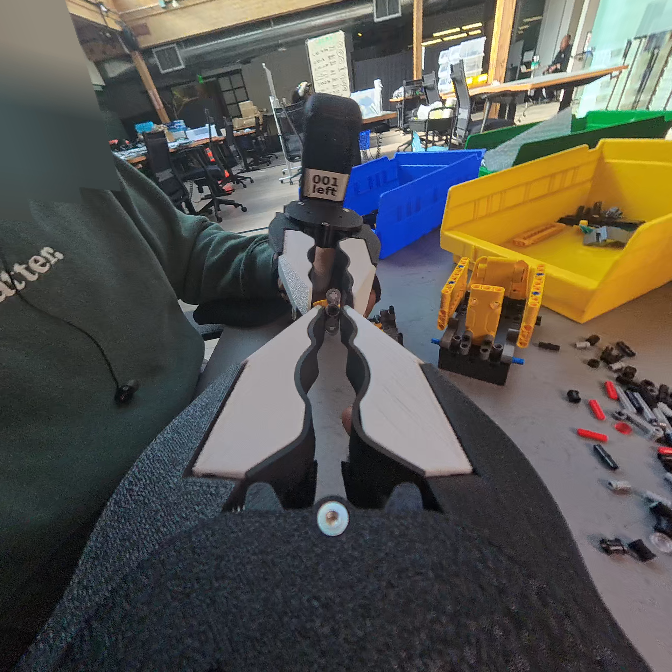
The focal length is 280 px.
1. Does the spot at pixel 413,667 or the spot at pixel 432,397 sit farther from the camera?
The more distant is the spot at pixel 432,397.
2. Does the spot at pixel 352,120 or the spot at pixel 238,251 sit farther from the camera?
The more distant is the spot at pixel 238,251.
3. Does the spot at pixel 308,244 or the spot at pixel 144,664 sit farther from the camera?
The more distant is the spot at pixel 308,244.
4. Can you tell how far the spot at pixel 34,449 is from the camera?
15.9 cm or so.
5. How distant is the spot at pixel 413,667 from the spot at pixel 432,397?
They're about 5.5 cm apart.
